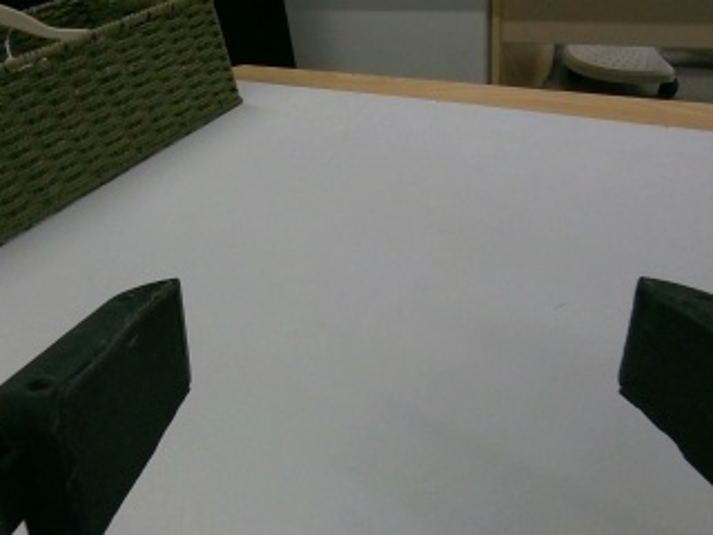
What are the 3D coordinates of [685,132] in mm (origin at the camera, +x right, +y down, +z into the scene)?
(249, -102, 362)

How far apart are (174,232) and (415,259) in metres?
0.190

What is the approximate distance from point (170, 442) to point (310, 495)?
0.252 ft

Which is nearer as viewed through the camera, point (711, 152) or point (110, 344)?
point (110, 344)

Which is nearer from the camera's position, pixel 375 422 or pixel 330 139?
pixel 375 422

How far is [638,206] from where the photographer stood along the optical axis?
30.8 cm

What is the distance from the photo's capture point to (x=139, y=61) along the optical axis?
448 mm

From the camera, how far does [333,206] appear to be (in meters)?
0.364

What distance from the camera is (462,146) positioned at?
402mm

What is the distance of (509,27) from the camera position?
140.6 cm

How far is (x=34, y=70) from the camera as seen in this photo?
38.3 centimetres

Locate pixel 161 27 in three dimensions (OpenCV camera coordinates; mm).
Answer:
(-185, -228, 458)

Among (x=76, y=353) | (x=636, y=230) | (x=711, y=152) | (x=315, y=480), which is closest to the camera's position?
(x=76, y=353)

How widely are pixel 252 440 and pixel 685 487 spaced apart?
178 millimetres

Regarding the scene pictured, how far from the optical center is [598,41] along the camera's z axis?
4.248ft

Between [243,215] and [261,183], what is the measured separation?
4.6 centimetres

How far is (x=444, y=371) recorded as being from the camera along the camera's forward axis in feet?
0.779

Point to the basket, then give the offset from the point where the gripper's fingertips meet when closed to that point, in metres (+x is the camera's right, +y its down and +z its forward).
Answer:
[23, 143], offset (-0.278, -0.106, 0.277)
